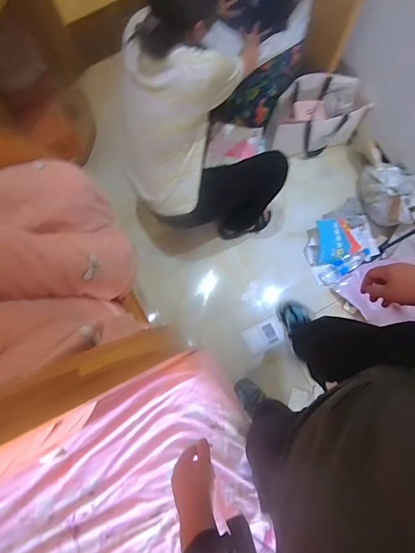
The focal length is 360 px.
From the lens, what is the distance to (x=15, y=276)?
65.8 cm

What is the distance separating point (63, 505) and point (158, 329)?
26.17 inches

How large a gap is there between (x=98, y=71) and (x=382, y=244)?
4.589ft

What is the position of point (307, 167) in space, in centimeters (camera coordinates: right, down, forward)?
(44.1, -48.4, 159.9)

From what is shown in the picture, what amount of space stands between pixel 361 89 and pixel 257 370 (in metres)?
1.247

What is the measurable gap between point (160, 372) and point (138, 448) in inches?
8.84

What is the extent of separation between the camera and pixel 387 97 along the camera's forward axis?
4.778 feet

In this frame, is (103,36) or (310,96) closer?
(310,96)

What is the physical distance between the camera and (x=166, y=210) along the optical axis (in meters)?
1.182

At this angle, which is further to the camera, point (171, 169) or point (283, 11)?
point (283, 11)

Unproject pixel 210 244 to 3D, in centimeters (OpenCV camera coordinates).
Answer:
(1.3, -13.8, 157.1)

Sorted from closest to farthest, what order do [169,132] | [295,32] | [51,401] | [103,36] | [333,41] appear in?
1. [51,401]
2. [169,132]
3. [295,32]
4. [333,41]
5. [103,36]

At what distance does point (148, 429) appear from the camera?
1057mm

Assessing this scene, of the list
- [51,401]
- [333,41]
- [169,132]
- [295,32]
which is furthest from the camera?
[333,41]

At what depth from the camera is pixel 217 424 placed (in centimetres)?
106.3

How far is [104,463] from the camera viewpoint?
3.372 feet

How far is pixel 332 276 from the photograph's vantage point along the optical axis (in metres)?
1.499

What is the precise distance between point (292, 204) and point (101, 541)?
55.94 inches

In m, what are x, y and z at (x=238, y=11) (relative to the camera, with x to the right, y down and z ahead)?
(0.121, -1.032, 1.407)

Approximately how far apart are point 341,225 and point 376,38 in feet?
2.273

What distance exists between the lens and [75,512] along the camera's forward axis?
1017 millimetres

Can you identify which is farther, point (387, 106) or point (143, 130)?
point (387, 106)

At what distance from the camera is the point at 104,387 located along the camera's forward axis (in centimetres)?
67.0
